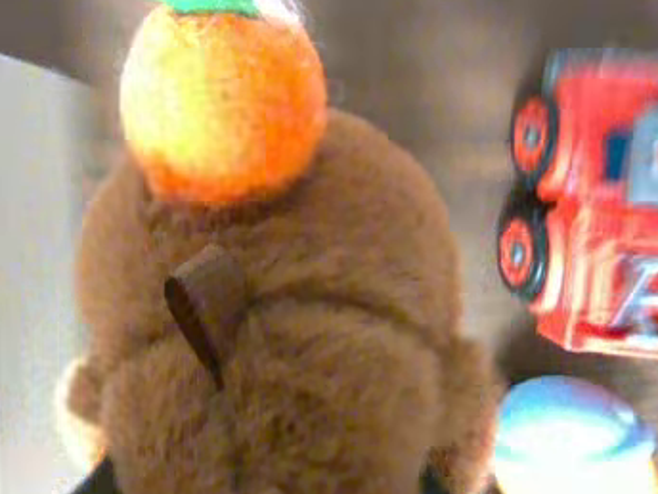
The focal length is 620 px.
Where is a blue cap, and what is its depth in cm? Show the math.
Position in the image: (569, 424)
Edge pixels: (575, 380), (575, 460)
Span in the image = 460 - 380 = 80 px
Physical span: about 2.6 cm
Distance from the camera = focal length * physical span / span in the image = 620 * 2.6 / 80 = 20.1 cm
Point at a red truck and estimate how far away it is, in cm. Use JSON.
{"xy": [645, 156], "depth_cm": 17.6}
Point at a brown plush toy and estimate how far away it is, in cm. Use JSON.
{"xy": [349, 410], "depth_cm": 6.2}
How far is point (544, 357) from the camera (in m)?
0.244
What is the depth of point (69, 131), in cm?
24.9
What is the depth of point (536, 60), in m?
0.242
